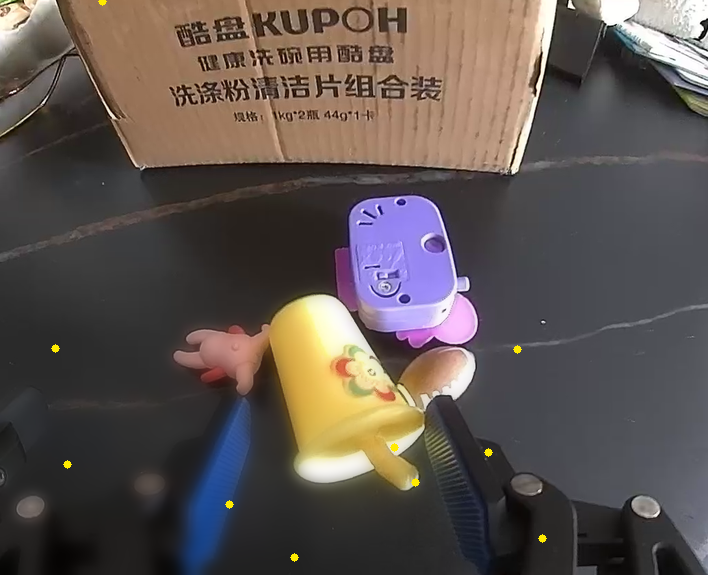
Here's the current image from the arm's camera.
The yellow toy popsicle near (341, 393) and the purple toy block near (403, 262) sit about 6.9 cm from each other.
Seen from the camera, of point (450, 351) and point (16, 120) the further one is point (16, 120).
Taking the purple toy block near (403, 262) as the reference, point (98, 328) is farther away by 2.4 cm.
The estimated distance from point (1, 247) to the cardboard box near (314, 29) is 26.0 cm.
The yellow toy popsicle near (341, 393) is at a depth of 10.3 cm.
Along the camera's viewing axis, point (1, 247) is 22.4 cm out.
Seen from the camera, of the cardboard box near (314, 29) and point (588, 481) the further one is the cardboard box near (314, 29).
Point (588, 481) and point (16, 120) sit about 59.6 cm from each other.
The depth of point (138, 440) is 15.0 cm.
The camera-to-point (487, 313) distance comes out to 17.4 cm.
